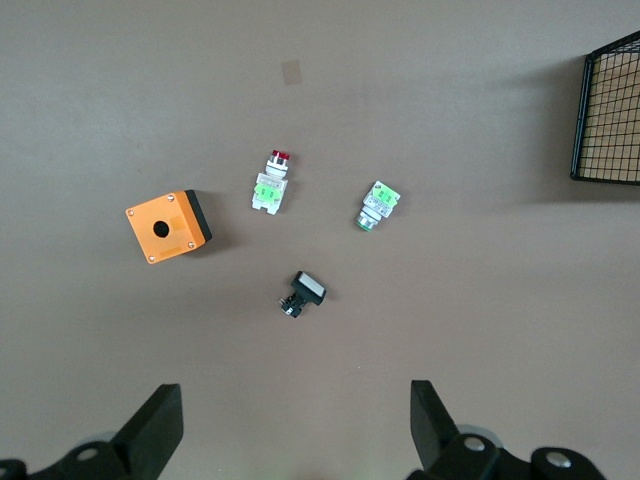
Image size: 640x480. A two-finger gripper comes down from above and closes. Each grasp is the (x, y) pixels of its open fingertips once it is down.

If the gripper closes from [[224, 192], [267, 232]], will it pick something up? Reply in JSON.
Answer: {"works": false, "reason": "misses"}

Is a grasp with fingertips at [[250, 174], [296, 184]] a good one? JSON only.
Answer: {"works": true}

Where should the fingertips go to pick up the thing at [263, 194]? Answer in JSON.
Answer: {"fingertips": [[253, 174], [293, 188]]}

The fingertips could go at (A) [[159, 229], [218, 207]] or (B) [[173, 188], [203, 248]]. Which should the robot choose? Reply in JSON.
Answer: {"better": "B", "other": "finger_hits_object"}

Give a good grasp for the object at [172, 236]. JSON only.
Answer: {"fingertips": [[155, 194], [190, 253]]}

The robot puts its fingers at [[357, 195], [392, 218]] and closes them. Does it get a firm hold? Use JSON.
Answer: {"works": true}

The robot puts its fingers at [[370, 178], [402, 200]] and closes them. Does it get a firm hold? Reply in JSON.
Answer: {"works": true}

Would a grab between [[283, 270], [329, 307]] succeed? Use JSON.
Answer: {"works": true}

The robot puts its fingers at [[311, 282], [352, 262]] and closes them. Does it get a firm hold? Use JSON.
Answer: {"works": false, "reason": "finger_hits_object"}

